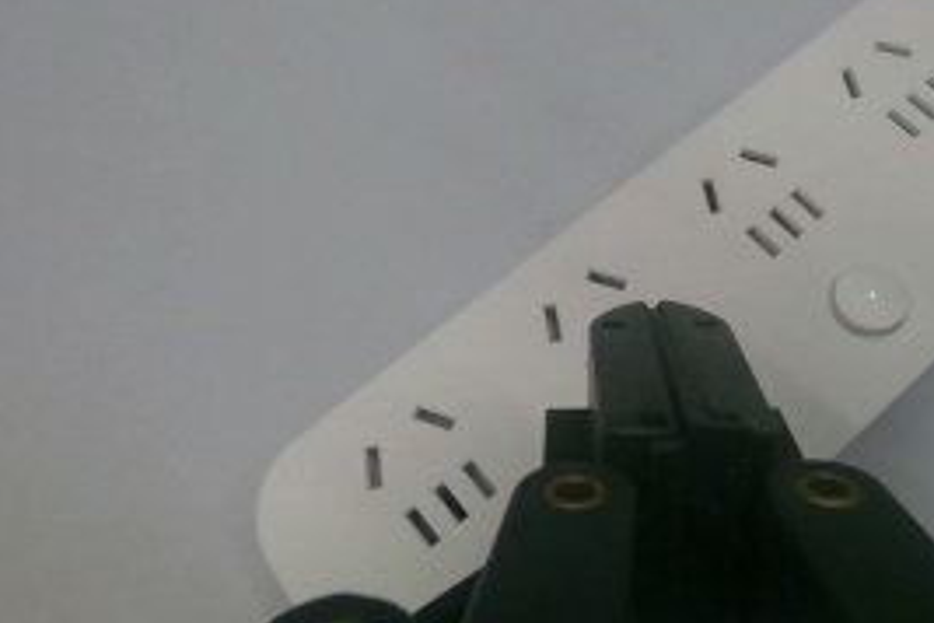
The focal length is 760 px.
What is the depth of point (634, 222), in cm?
15.2
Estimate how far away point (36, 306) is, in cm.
18.4
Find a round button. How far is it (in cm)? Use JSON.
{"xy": [872, 295], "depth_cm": 14.3}
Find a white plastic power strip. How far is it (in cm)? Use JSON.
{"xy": [855, 204], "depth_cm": 15.2}
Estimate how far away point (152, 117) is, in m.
0.202
